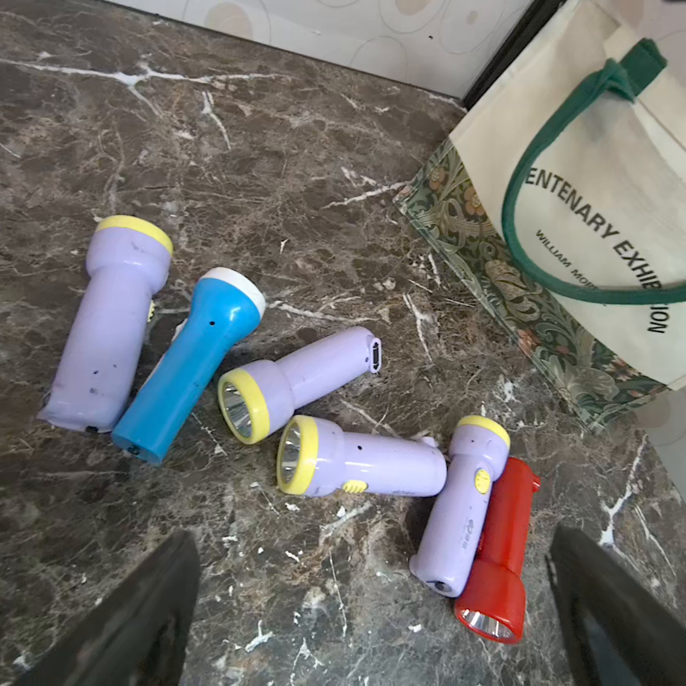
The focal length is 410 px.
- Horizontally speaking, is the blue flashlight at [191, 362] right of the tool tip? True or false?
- false
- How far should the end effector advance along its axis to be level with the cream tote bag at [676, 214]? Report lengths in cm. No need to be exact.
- ~22 cm
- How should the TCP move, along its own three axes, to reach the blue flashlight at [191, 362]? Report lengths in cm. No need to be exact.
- left: 11 cm / down: 4 cm / forward: 14 cm
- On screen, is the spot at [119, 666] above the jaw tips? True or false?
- false
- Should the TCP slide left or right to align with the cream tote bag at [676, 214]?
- right
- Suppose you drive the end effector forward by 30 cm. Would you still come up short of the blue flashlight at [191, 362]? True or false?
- false
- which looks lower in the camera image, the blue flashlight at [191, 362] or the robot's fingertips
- the robot's fingertips
